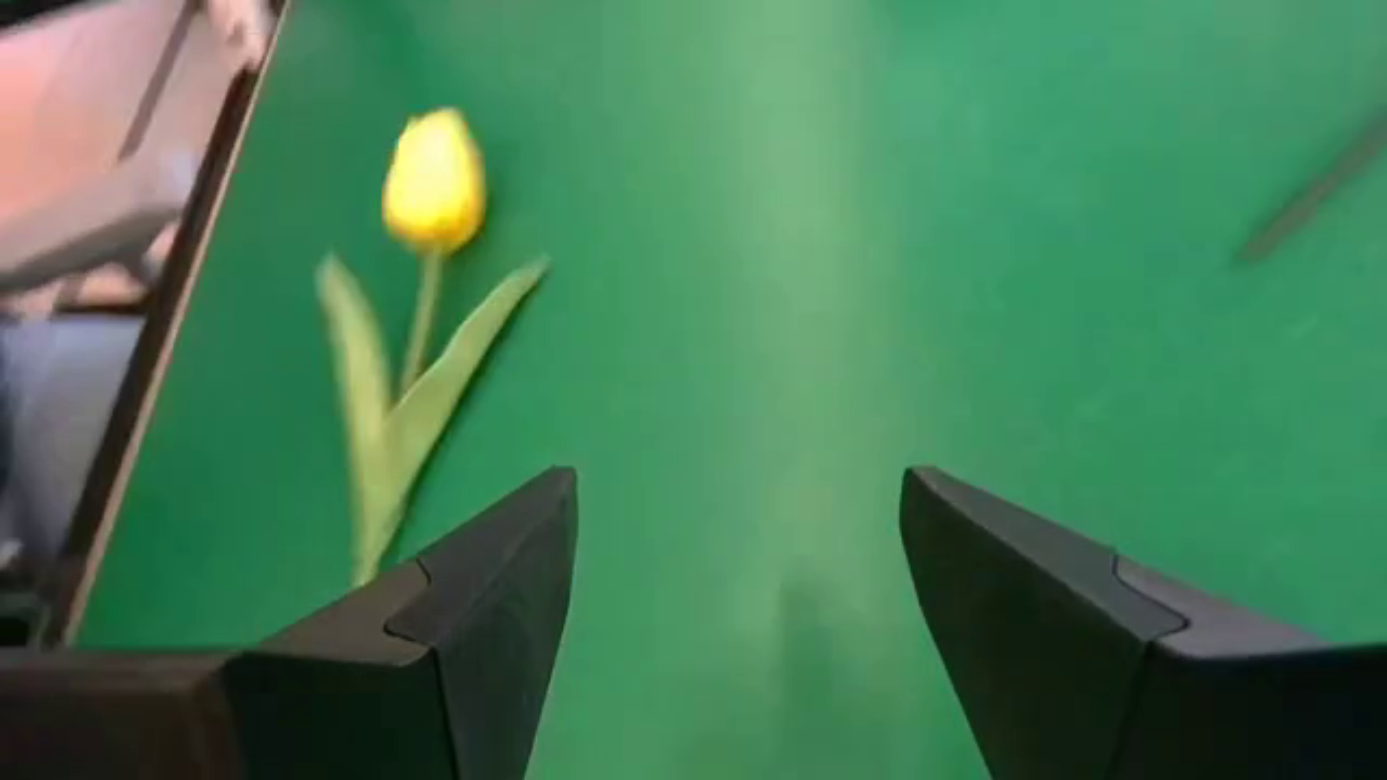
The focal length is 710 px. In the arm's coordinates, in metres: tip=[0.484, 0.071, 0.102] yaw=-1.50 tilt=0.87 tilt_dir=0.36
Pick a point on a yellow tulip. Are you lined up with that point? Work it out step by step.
Yellow tulip: at (434, 178)
Going straight down, the gripper lands at: (840, 603)
Error right in the picture ≈ -0.129 m
Error up in the picture ≈ 0.149 m
Picture right, in the arm's axes = (cos(yaw), sin(yaw)) = (cos(-1.50), sin(-1.50)) = (0.071, -0.997)
Picture up, in the arm's axes = (-sin(yaw), cos(yaw)) = (0.997, 0.071)
Move = error right × picture right + error up × picture up = -0.129 × (0.071, -0.997) + 0.149 × (0.997, 0.071) = (0.139, 0.139) m
New position = tip + move = (0.484, 0.071) + (0.139, 0.139) = (0.623, 0.210) m
Distance to move = √(0.139² + 0.139²) = 0.197 m
Lined up (within 0.02 m)? 0.197 ≥ 0.02, so no
